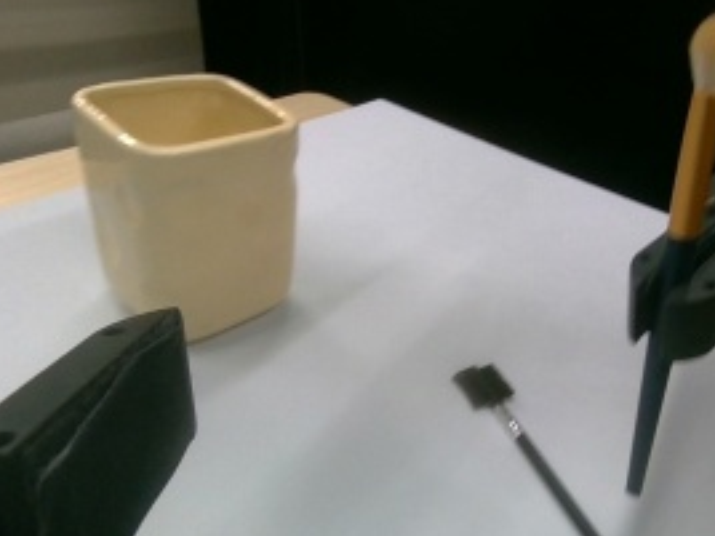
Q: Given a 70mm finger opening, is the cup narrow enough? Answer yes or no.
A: no
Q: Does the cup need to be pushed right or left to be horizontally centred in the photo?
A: right
